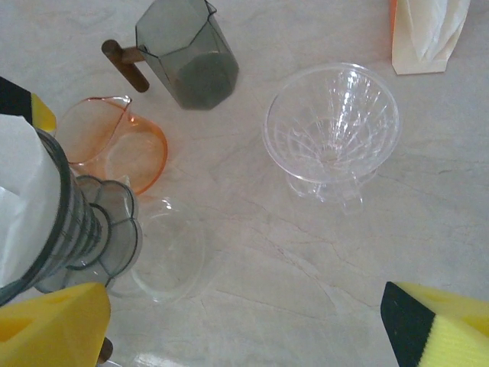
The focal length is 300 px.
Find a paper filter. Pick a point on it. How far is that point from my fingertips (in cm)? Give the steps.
Where the fingertips would meet: pixel (245, 297), depth: about 9.3 cm
Paper filter: pixel (19, 206), depth: about 13.4 cm
Forward = object depth - fingertip depth = 13.4 - 9.3 = 4.1 cm
Right of the fingertips: about -10.2 cm
Down from the fingertips: about -2.5 cm
Total distance = sqrt(forward^2 + right^2 + down^2) = sqrt(4.1^2 + (-10.2)^2 + (-2.5)^2) = 11.3 cm
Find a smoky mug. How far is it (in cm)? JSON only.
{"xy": [187, 57], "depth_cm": 29.5}
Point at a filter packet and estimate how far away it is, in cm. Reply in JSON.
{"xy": [428, 30], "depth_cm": 28.4}
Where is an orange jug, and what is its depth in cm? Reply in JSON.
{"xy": [114, 145], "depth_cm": 39.3}
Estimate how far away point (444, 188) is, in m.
0.273
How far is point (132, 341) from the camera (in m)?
0.304
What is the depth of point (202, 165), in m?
0.349
